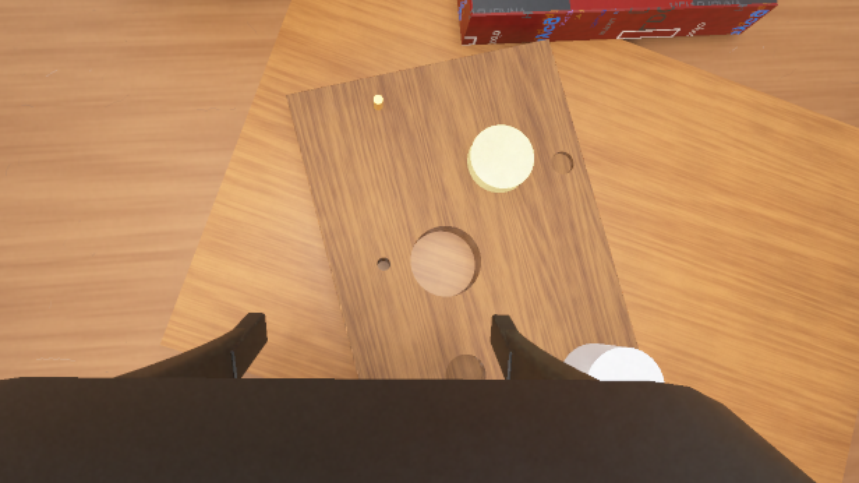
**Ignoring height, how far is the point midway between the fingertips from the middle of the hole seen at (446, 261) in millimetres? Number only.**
45

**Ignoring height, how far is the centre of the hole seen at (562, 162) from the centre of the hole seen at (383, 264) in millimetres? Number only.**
105

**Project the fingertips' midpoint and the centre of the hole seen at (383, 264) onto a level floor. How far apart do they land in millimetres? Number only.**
29

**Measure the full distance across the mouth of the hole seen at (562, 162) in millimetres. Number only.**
12

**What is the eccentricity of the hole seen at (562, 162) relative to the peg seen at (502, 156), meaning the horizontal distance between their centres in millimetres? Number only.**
33

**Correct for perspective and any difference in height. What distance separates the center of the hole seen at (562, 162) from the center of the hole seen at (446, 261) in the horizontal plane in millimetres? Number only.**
79

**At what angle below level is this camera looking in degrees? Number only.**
78

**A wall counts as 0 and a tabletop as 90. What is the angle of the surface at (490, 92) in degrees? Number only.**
90

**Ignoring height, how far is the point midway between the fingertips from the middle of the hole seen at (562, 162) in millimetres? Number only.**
124

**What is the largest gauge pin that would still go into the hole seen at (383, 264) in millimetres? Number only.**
6

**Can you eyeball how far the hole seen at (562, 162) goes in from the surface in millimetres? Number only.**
3

